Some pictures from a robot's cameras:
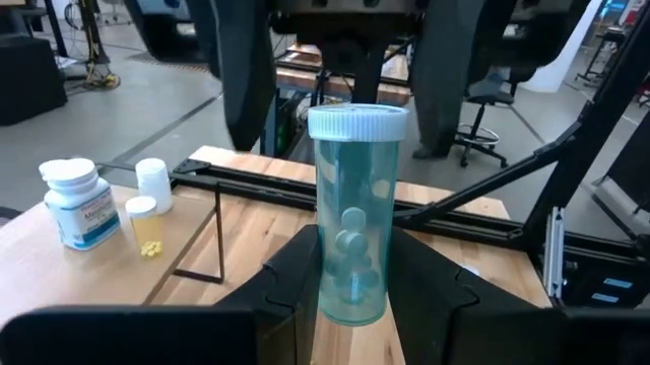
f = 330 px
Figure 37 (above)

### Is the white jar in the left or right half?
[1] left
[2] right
1

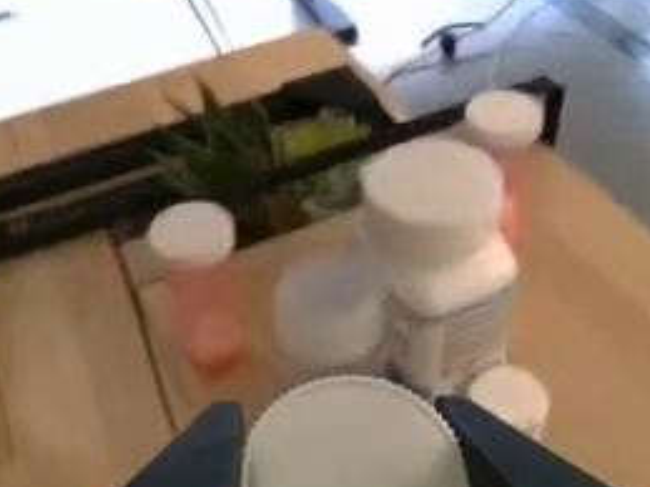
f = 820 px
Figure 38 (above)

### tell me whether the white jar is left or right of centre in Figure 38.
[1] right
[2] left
1

